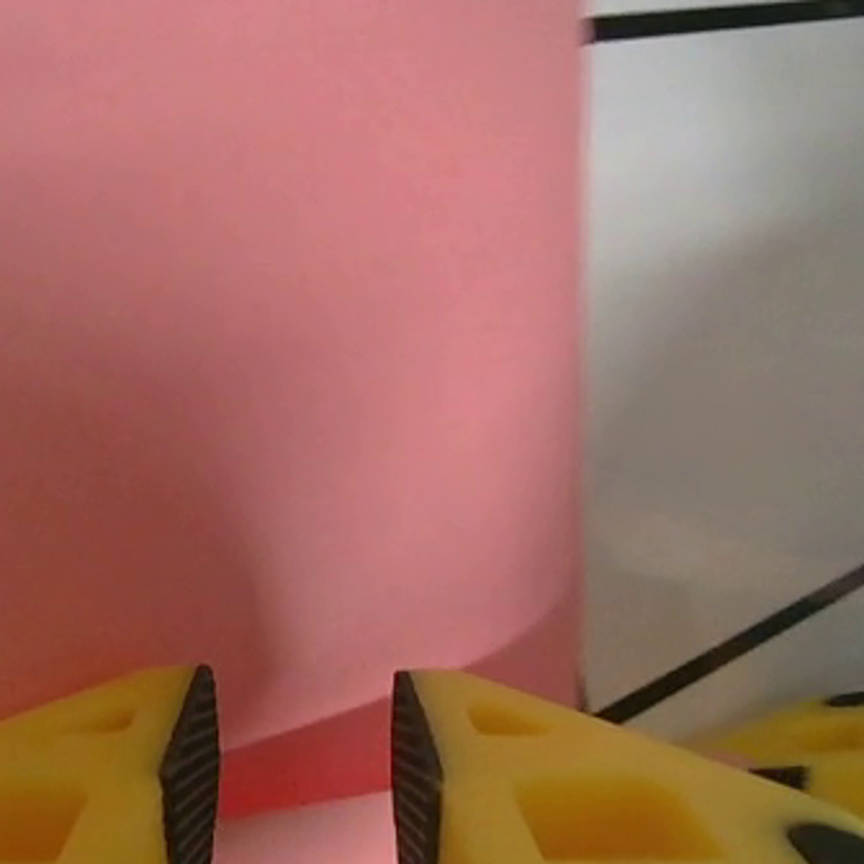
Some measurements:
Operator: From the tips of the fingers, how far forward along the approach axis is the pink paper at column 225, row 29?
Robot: Approx. 2.0 inches.
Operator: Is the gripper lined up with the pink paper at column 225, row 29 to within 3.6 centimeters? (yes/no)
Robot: no
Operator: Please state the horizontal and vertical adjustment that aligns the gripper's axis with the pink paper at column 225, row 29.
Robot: 0.4 inches left, 2.1 inches up.
